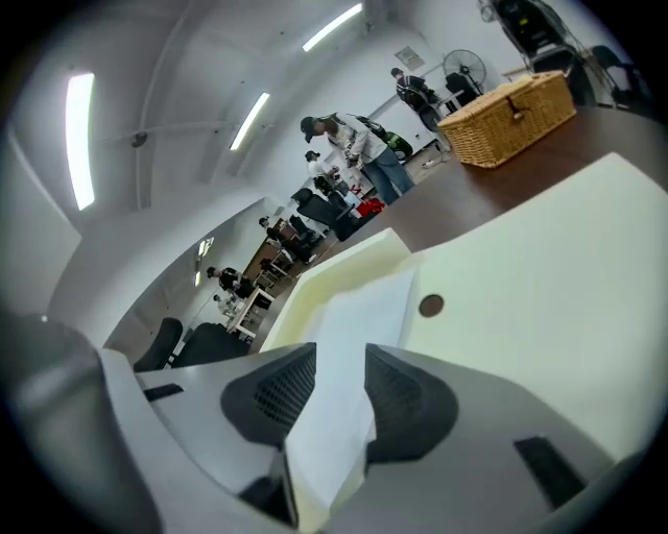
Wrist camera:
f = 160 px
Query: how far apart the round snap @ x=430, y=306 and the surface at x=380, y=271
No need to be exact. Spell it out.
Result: ten centimetres
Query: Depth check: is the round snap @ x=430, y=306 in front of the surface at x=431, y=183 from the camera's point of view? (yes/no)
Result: yes
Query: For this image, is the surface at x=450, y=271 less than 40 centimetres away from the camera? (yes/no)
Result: yes
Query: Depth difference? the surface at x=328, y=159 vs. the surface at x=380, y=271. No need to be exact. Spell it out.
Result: three hundred thirty-one centimetres
